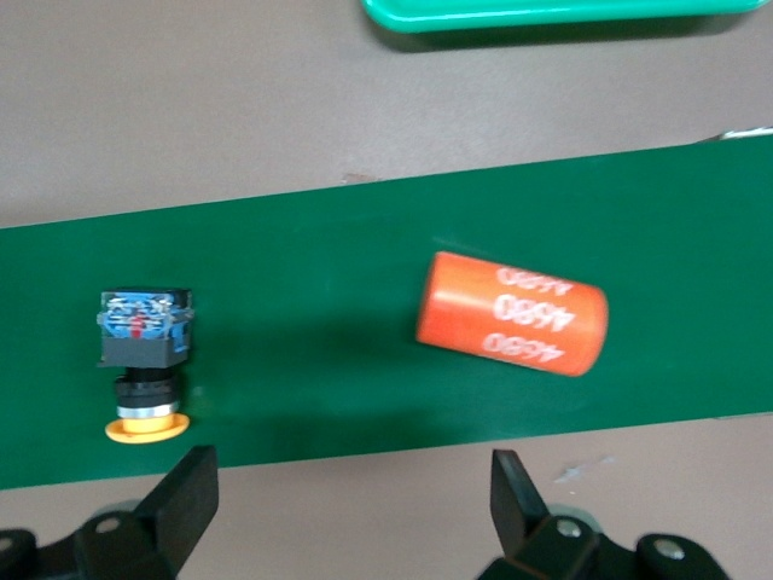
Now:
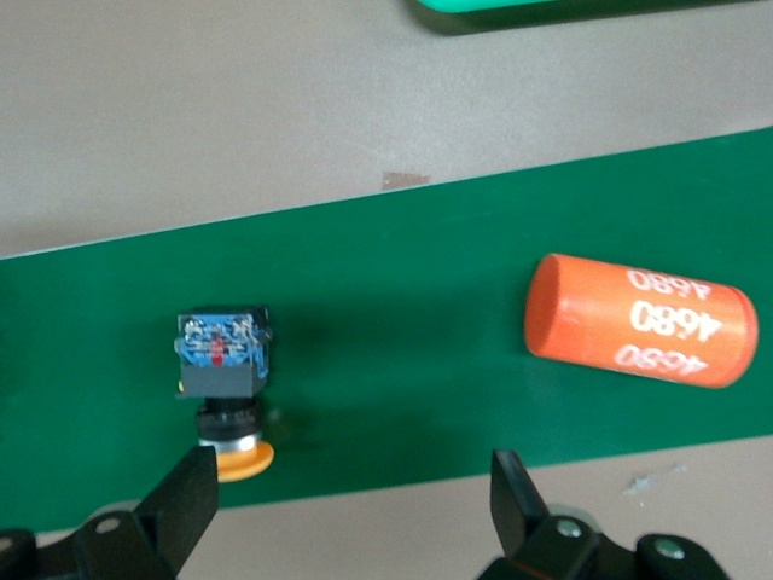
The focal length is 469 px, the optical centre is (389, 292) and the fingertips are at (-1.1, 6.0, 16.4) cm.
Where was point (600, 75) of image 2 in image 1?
[541, 95]
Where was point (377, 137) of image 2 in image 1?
[337, 140]
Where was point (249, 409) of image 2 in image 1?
[165, 380]
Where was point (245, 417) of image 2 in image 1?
[160, 387]
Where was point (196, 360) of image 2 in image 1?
[116, 332]
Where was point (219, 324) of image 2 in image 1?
[139, 301]
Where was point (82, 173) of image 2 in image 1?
[64, 160]
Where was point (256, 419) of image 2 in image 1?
[172, 390]
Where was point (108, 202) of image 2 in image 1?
[86, 187]
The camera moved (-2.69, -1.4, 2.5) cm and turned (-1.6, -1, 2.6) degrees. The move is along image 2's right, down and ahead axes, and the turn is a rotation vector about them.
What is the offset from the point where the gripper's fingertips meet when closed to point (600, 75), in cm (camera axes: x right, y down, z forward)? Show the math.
In image 1: (541, 95)
Lens distortion: small
Without the rotation = (541, 95) rotated by (1.6, 1, -2.6) degrees = (542, 71)
Shift in x = 542 − 600 = -58 px
Pixels from centre = 542 − 389 = 153 px
Depth = (focal length × move right − pixels from centre × move ahead) / shift = (469 × (-2.69) − 153 × 2.5) / (-58) = (-1261.61 − 382.5) / (-58) = -1644.11 / (-58) = 28.3 cm
Right of the camera ≈ 12.9 cm
Down from the camera ≈ -13.2 cm
Offset = (right, down, depth) − fingertips = (12.9, -13.2, 28.3) − (-1.1, 6.0, 16.4) = (14.0, -19.2, 11.9) cm
Would the fingertips close on that exact spot? no
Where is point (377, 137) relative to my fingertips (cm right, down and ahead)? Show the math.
In image 1: (337, 140)
Lens distortion: small
Without the rotation = (337, 140) rotated by (1.6, 1, -2.6) degrees = (338, 128)
Shift in x = 338 − 377 = -39 px
Pixels from centre = 338 − 389 = -51 px
Depth = (focal length × move right − pixels from centre × move ahead) / shift = (469 × (-2.69) − (-51) × 2.5) / (-39) = (-1261.61 − (-127.5)) / (-39) = -1134.11 / (-39) = 29.1 cm
Right of the camera = (x − centre x) × depth / focal length = (377 − 389) × 29.1 / 469 = -0.7 cm
Down from the camera = (y − centre y) × depth / focal length = (137 − 292) × 29.1 / 469 = -9.6 cm
Offset = (right, down, depth) − fingertips = (-0.7, -9.6, 29.1) − (-1.1, 6.0, 16.4) = (0.4, -15.6, 12.7) cm
Would the fingertips close on that exact spot? no
